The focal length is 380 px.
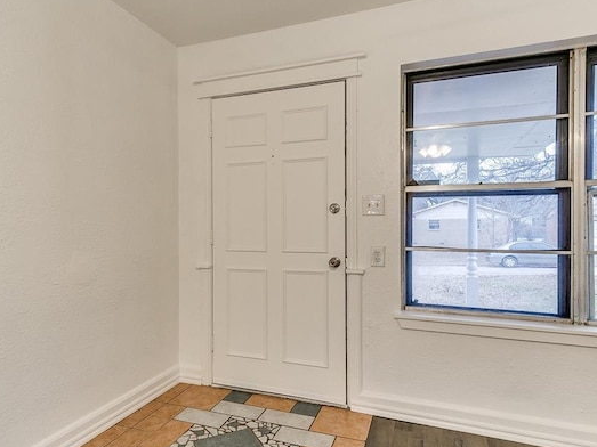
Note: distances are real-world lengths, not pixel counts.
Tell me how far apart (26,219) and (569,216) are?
2.80 m

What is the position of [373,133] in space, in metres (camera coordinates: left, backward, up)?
(-0.46, -2.38, 0.56)

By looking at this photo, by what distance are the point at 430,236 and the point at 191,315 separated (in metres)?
1.79

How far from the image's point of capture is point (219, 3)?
2.27m

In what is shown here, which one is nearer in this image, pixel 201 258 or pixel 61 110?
pixel 61 110

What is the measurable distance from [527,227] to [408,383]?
1.15 meters

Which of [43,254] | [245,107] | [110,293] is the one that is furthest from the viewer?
[245,107]

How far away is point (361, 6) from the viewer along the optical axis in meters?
2.33

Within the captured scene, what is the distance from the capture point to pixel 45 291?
5.97ft

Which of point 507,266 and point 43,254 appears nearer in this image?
point 43,254

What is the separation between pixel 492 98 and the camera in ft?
7.49

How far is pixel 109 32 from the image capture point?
220 cm

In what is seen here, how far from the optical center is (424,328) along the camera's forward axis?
7.54 feet

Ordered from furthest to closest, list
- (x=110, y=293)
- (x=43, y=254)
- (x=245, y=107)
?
1. (x=245, y=107)
2. (x=110, y=293)
3. (x=43, y=254)

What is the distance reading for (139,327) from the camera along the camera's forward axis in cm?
245

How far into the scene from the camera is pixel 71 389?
1.96 meters

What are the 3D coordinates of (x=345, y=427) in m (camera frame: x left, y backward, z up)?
(-0.27, -2.23, -1.18)

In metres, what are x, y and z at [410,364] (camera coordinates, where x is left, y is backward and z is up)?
(-0.67, -2.34, -0.85)

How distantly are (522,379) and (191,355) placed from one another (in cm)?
214

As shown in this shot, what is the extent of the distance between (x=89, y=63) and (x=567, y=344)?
3010 mm

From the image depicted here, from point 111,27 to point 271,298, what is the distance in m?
1.97

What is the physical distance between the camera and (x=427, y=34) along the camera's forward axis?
228cm

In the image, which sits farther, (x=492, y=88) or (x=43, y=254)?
(x=492, y=88)
